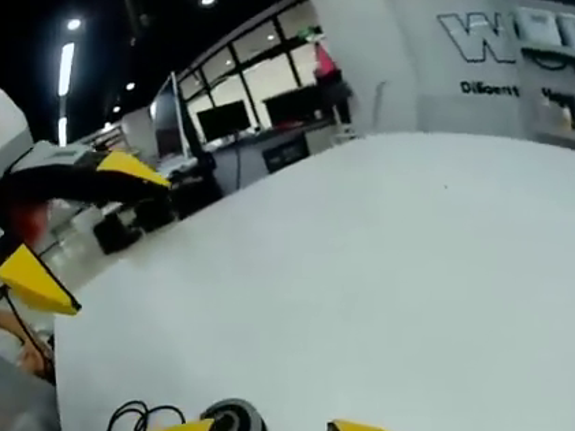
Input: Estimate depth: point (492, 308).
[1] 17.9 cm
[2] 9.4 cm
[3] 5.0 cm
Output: 1
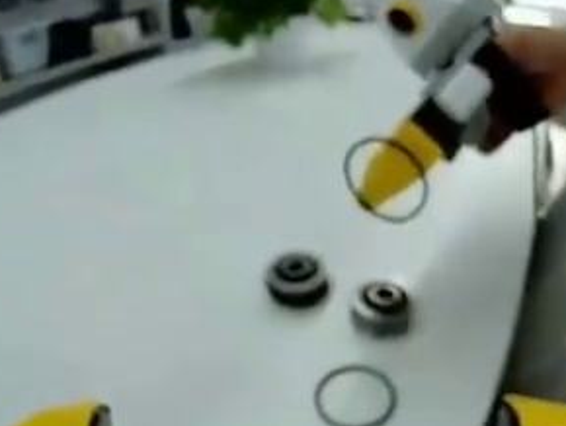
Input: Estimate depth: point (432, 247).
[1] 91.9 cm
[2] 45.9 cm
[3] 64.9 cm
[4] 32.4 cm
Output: 4
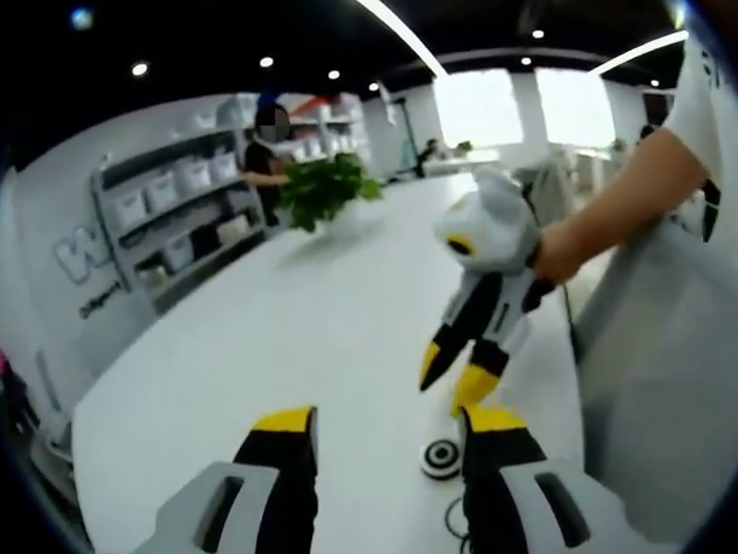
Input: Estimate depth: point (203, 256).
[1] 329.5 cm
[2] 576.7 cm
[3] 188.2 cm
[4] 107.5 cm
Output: 3
